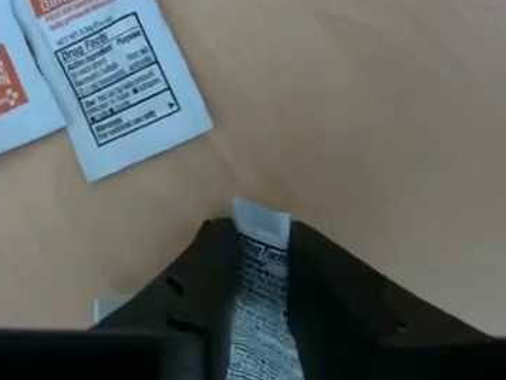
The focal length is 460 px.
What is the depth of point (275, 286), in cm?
10.0
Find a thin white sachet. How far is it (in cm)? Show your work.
Position in the image: (112, 63)
Edge pixels: (35, 52), (155, 0)
Size in the image = √((155 - 35)² + (52 - 0)²) = 131 px
Real size ≈ 2.9 cm
Distance from the camera = focal length · real size / size in the image = 460 · 2.9 / 131 = 10.2 cm
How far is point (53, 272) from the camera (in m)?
0.11
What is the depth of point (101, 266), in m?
0.11
